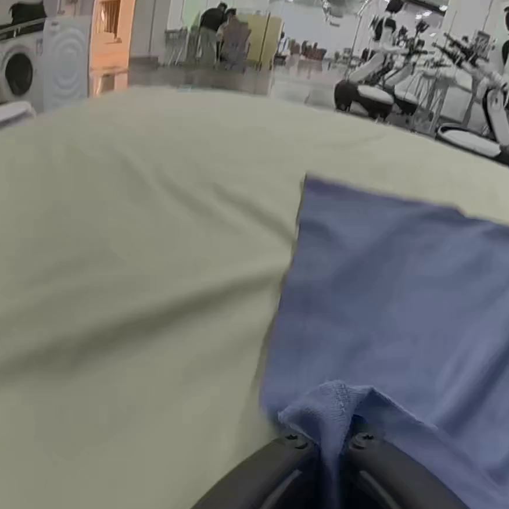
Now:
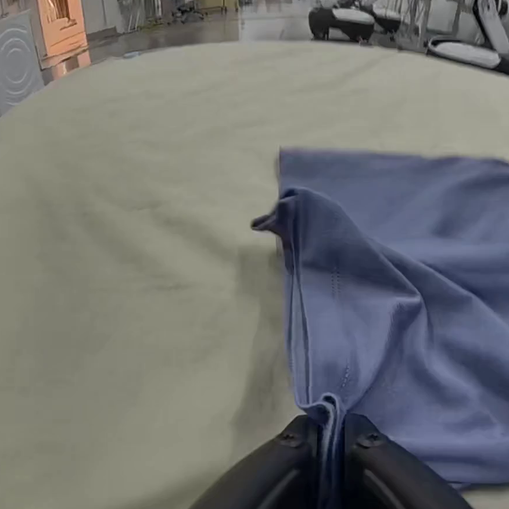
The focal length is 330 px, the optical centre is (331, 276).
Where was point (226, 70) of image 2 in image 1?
[268, 118]
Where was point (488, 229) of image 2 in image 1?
[435, 236]
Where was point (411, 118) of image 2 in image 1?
[400, 175]
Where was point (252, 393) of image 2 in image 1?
[281, 271]
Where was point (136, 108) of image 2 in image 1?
[201, 129]
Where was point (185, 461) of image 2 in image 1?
[237, 292]
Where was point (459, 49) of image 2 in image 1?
[465, 137]
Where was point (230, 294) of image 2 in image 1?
[273, 232]
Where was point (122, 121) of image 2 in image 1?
[191, 134]
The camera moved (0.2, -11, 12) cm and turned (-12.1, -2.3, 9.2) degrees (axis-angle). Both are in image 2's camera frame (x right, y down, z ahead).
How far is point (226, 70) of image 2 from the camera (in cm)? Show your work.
In image 1: (268, 118)
Lens distortion: too large to triangulate
Depth ≈ 51.1 cm
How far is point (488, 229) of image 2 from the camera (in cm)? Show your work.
In image 1: (435, 236)
Lens distortion: too large to triangulate
Depth ≈ 23.8 cm
